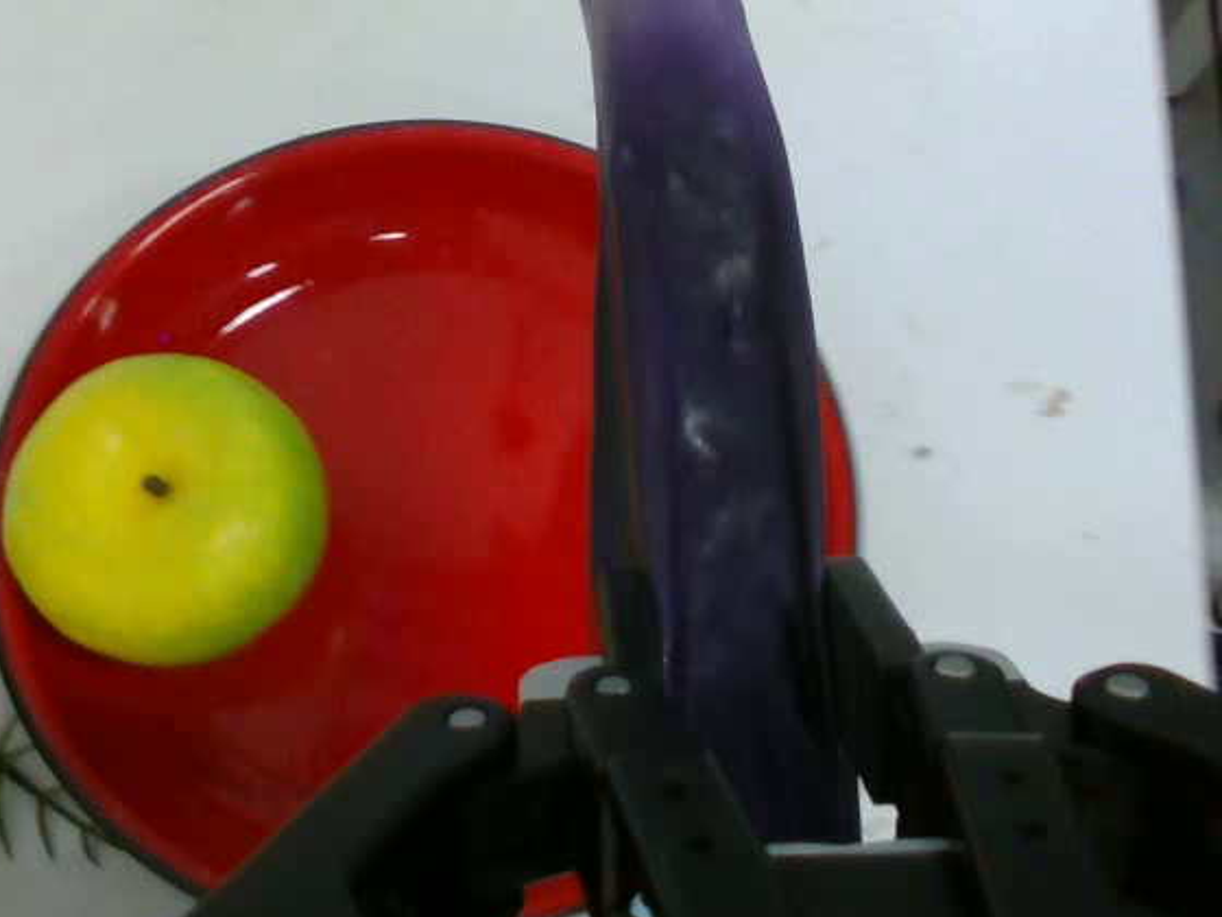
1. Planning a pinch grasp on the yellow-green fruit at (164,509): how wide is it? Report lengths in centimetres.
about 7.9 cm
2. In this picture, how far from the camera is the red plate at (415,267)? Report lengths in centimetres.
about 41.8 cm
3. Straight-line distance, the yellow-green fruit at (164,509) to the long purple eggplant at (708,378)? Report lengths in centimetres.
about 18.0 cm
